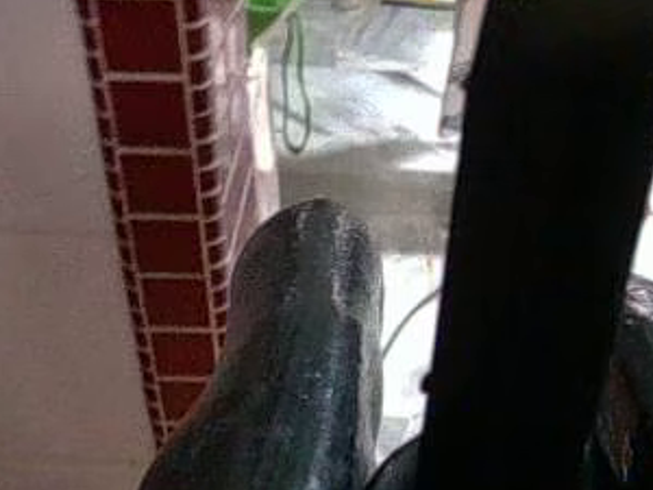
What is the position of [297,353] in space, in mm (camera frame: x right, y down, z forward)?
(-2, 8, 69)

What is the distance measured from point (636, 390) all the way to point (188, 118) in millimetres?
500

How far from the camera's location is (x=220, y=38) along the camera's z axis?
22.20 inches

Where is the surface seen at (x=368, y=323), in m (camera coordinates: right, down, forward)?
(0.004, 0.007, 0.079)

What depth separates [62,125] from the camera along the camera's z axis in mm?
548

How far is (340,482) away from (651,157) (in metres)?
0.031

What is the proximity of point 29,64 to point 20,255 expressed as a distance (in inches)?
5.99

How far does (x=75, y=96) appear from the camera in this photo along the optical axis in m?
0.535

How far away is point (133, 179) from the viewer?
1.881 ft

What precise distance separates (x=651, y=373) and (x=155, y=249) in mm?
557

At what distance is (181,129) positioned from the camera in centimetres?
55.1

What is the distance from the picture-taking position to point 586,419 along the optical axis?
59 millimetres

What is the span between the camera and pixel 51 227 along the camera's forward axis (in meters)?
0.601

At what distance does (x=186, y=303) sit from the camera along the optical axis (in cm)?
64.1

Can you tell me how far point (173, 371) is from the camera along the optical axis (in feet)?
2.249

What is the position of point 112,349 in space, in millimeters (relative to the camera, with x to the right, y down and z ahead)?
(-157, 77, 673)
